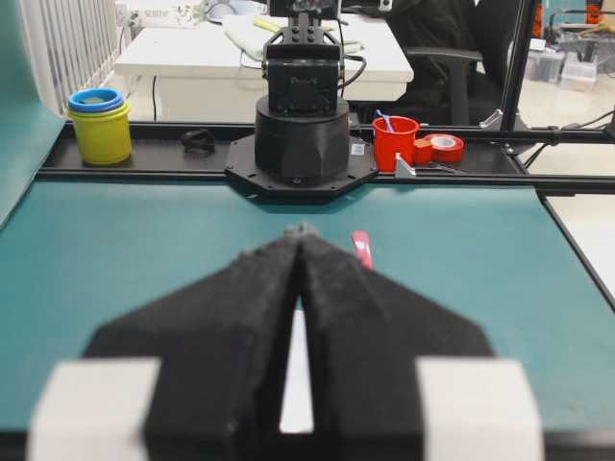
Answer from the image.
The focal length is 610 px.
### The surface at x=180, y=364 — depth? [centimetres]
Somewhere near 6.2 cm.

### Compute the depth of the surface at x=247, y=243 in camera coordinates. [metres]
I'd estimate 0.682 m.

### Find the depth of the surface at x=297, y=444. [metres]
About 0.076 m from the camera.

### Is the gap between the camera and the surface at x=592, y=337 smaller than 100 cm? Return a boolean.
true

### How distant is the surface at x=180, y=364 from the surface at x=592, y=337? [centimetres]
Roughly 58.6 cm in a straight line.

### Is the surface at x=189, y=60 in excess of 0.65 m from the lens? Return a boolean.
true

